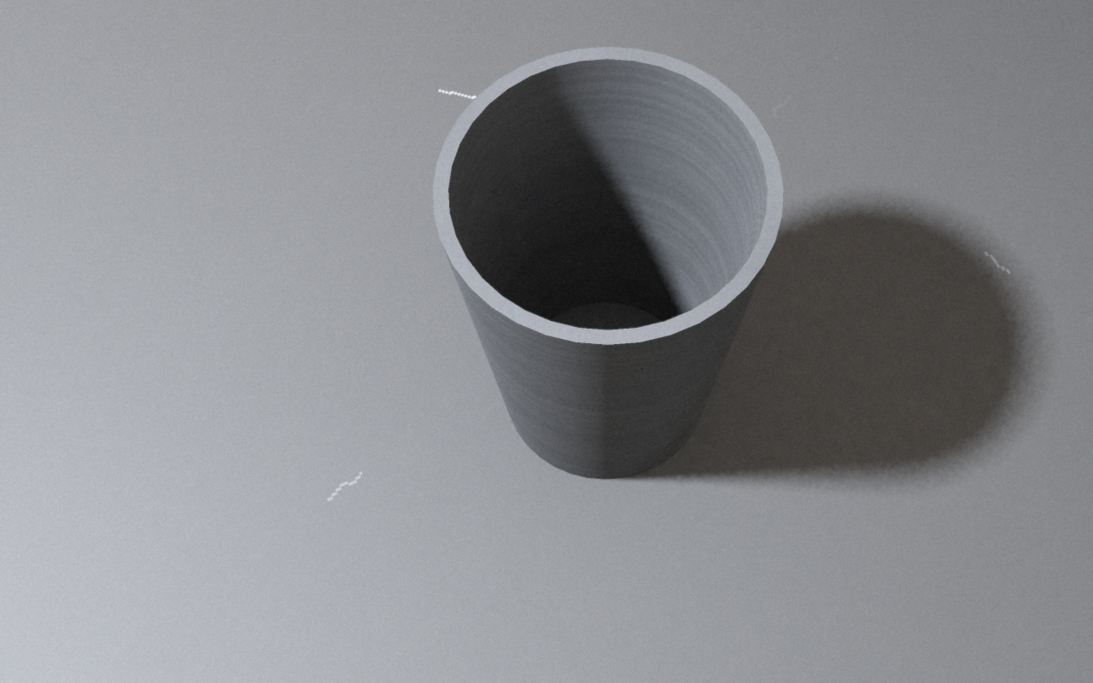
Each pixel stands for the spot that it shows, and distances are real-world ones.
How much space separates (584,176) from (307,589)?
0.110m

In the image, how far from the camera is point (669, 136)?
36.4 centimetres

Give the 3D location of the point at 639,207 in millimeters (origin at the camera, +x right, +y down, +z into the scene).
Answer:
(20, -29, 387)

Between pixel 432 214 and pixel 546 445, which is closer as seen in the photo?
pixel 546 445

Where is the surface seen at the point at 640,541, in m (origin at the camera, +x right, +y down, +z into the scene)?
(0.021, 0.045, 0.395)

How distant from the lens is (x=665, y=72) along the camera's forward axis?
350mm

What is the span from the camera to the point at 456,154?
34.1 centimetres

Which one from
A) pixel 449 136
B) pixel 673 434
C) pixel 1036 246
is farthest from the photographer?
pixel 1036 246

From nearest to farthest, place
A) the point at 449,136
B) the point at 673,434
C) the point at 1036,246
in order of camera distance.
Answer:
the point at 449,136
the point at 673,434
the point at 1036,246

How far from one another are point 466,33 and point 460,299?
0.079 metres

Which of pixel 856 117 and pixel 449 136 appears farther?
pixel 856 117

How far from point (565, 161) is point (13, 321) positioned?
0.477 ft

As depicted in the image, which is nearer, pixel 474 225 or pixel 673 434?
pixel 474 225

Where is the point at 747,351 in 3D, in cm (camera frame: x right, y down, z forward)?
(4.7, 0.2, 41.6)

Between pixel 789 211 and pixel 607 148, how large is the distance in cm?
7.8

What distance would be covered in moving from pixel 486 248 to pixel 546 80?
1.56 inches

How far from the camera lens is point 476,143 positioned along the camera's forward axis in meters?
0.349

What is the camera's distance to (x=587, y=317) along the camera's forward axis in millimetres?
417

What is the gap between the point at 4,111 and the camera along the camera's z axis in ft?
1.487

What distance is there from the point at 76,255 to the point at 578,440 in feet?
0.461

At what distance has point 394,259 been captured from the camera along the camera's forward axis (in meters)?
0.430

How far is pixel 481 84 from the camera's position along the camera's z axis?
45.4 cm

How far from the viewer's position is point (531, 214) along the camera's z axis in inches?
15.05
